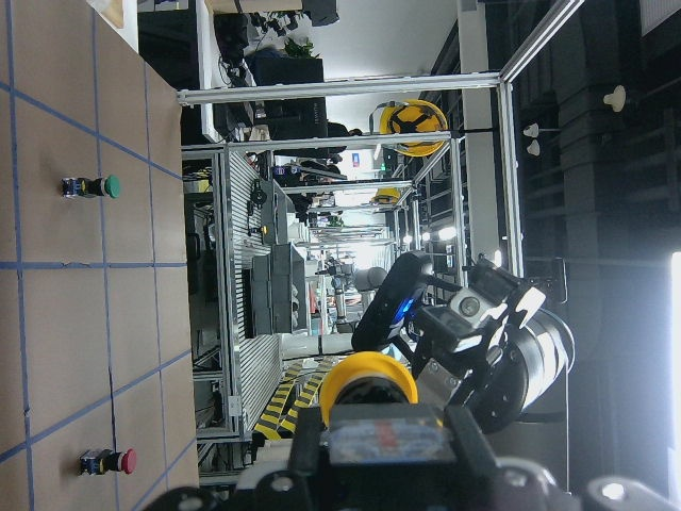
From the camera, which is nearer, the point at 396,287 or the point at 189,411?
the point at 396,287

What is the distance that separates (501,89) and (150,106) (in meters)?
0.971

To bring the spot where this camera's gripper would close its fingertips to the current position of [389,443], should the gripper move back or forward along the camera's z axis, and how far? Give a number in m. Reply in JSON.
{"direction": "back", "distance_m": 0.033}

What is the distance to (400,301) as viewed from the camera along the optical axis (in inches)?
13.29

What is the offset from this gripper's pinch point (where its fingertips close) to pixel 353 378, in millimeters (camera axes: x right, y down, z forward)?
(-9, -14, 16)

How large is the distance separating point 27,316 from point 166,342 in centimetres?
53.6

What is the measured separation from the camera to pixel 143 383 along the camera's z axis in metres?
1.042

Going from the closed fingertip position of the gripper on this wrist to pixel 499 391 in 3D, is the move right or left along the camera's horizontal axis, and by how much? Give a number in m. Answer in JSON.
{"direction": "right", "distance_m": 0.084}

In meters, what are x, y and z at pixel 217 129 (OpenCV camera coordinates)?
(-0.568, -0.579, 2.229)

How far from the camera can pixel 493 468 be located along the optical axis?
0.112 meters

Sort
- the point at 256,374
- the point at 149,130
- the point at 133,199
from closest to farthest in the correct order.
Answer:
the point at 133,199 → the point at 149,130 → the point at 256,374

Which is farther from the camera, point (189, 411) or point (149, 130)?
point (189, 411)

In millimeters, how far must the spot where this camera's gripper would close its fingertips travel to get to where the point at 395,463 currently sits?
41

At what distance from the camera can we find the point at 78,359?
798 millimetres

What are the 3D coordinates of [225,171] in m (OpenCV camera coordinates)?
(-0.499, -0.361, 2.078)

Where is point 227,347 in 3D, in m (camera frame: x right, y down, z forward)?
(-0.469, 0.363, 1.990)

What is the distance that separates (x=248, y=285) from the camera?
225.9cm

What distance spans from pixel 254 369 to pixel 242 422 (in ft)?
1.153

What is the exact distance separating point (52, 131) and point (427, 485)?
83.6 centimetres

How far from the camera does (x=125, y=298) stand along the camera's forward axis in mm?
985

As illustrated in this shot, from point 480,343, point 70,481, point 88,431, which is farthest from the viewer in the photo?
point 88,431

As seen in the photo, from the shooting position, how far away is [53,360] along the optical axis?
28.81 inches

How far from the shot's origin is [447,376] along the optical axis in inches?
10.41

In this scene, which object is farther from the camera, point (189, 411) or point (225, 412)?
point (225, 412)

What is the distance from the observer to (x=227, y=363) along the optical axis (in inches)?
78.18

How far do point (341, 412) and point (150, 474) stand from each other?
108.1 centimetres

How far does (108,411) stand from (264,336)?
5.734ft
